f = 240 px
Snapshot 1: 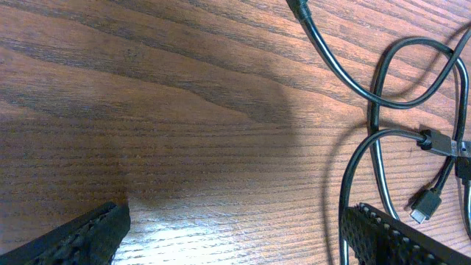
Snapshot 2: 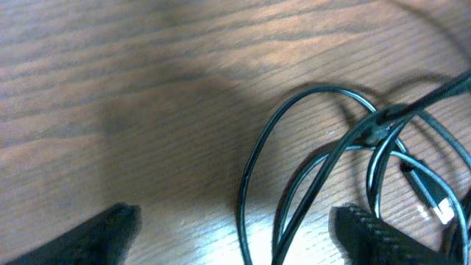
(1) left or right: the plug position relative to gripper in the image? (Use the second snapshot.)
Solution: Right
